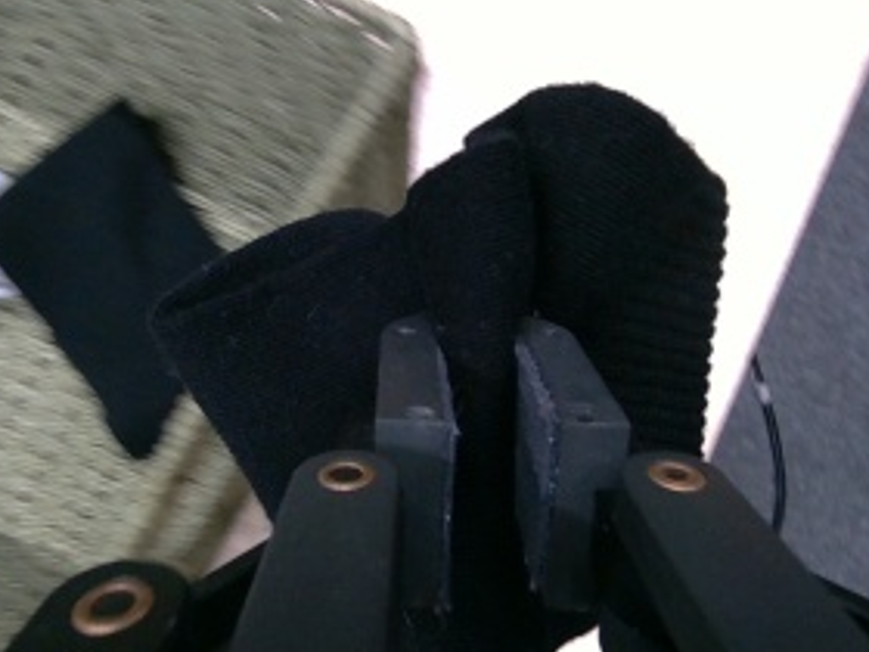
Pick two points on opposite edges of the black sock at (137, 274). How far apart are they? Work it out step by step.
True size: about 7.3 cm
Edges: (54, 332), (202, 230)
Apparent size = sqrt((202 - 54)^2 + (332 - 230)^2) = 180 px
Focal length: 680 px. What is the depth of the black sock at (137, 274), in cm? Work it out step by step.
Distance = focal length * true size / apparent size = 680 * 7.3 / 180 = 27.6 cm
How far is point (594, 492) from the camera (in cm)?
7.8
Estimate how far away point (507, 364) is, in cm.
9.9
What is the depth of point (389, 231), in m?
0.12
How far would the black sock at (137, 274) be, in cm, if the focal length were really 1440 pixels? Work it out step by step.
Distance = focal length * true size / apparent size = 1440 * 7.3 / 180 = 58.4 cm
